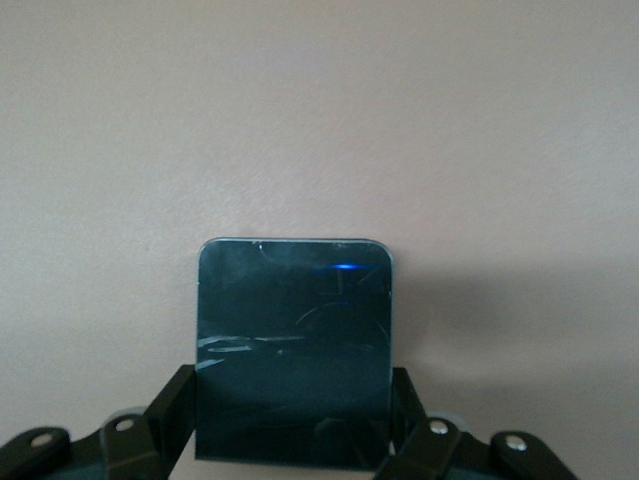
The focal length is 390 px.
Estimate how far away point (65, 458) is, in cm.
10.3
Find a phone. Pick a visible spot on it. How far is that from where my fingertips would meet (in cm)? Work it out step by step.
Where the fingertips would meet: pixel (296, 382), depth ≈ 16.4 cm
Phone: pixel (294, 369), depth ≈ 14.4 cm
Ahead = object depth - fingertip depth = 14.4 - 16.4 = -2.0 cm
Right of the fingertips ≈ 0.0 cm
Down from the fingertips ≈ -1.2 cm
Distance = sqrt(ahead^2 + right^2 + down^2) = sqrt((-2.0)^2 + 0.0^2 + (-1.2)^2) = 2.3 cm
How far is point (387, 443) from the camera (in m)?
0.140
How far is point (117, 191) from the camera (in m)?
0.181
